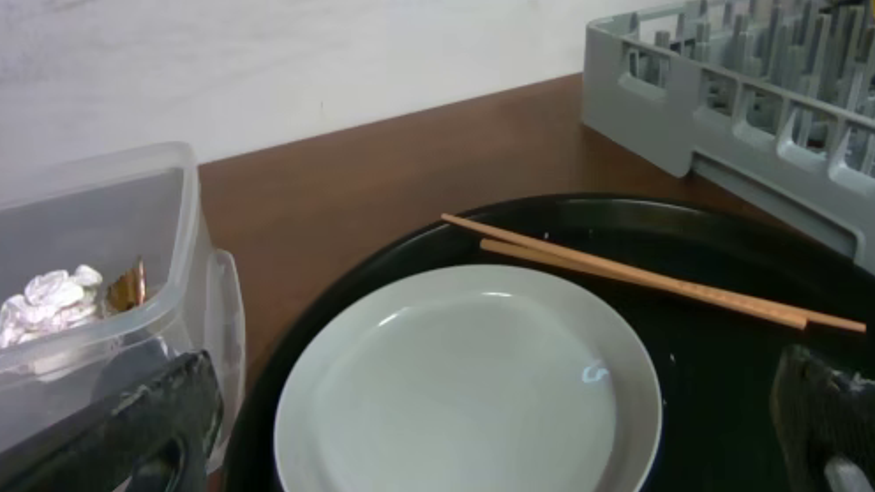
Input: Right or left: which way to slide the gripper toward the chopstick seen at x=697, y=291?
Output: Hmm, right.
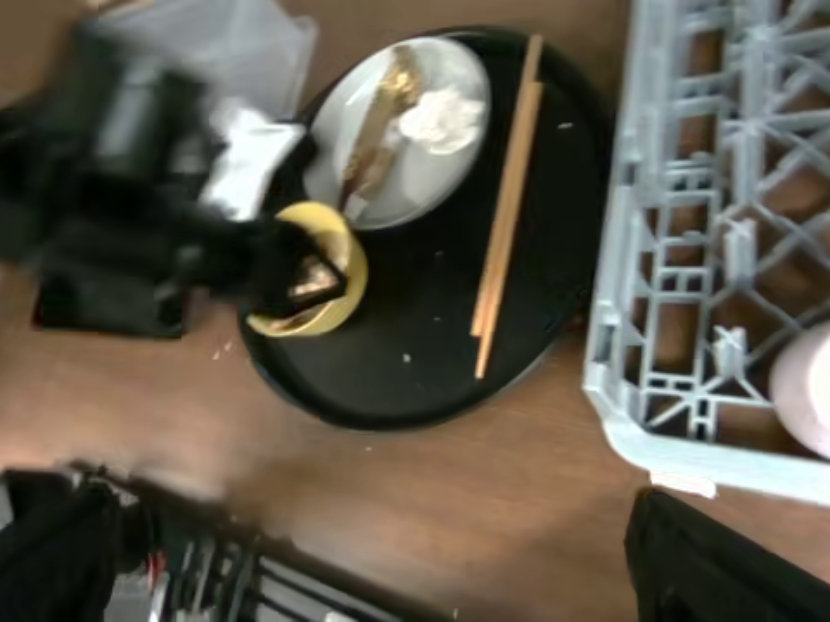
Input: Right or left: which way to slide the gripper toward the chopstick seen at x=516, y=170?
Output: Hmm, right.
